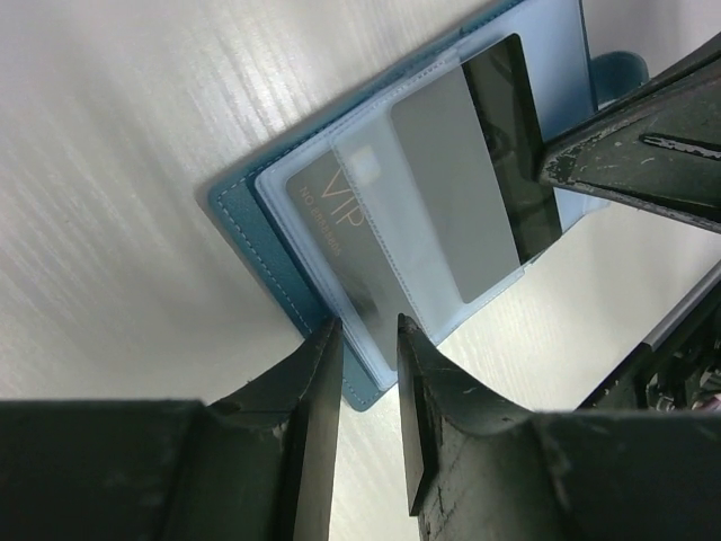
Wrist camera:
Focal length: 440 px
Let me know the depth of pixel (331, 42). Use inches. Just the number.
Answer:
5.1
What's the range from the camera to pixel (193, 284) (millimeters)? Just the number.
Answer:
128
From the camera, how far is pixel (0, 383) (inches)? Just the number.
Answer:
4.3
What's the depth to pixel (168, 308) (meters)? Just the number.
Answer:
0.126
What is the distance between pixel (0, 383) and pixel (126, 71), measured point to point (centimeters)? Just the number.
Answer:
8.4
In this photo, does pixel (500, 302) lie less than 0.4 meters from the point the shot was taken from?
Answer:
yes
